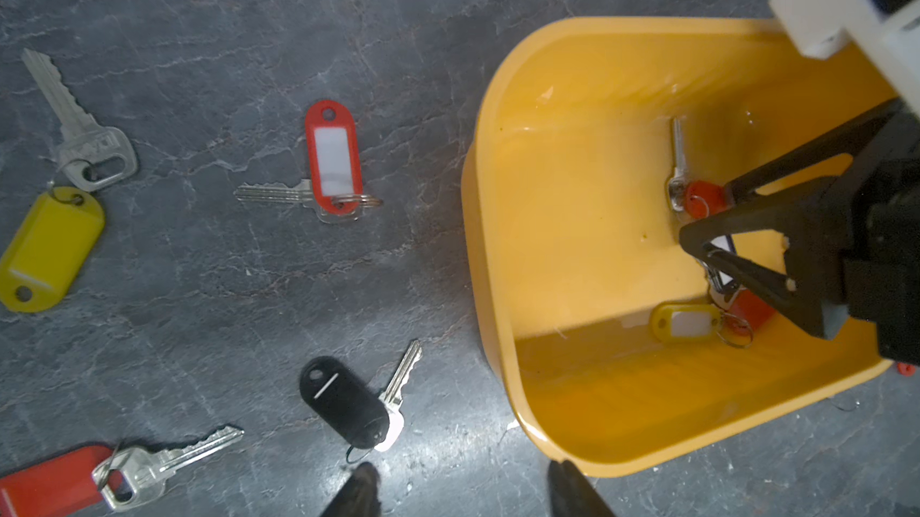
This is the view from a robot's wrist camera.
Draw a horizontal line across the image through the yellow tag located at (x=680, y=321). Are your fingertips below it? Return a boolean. True.
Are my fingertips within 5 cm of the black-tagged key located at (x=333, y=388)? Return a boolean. False
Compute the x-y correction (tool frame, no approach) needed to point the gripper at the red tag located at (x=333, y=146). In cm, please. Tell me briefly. Approximately 6.1 cm left and 6.1 cm up.
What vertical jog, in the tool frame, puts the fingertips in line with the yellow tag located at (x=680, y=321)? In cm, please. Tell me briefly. It's 3.7 cm down in the gripper's frame.
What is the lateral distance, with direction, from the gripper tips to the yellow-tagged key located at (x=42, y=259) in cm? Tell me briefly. It comes to 16.3 cm left.
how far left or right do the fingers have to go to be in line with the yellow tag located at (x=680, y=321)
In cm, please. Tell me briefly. My estimate is 13.3 cm right.
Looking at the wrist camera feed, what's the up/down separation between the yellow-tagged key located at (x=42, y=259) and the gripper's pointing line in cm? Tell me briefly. 3.0 cm up in the tool frame.
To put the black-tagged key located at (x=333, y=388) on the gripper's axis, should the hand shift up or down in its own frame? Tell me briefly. Move down.
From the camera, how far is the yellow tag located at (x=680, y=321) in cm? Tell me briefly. I'd say 22.1 cm.
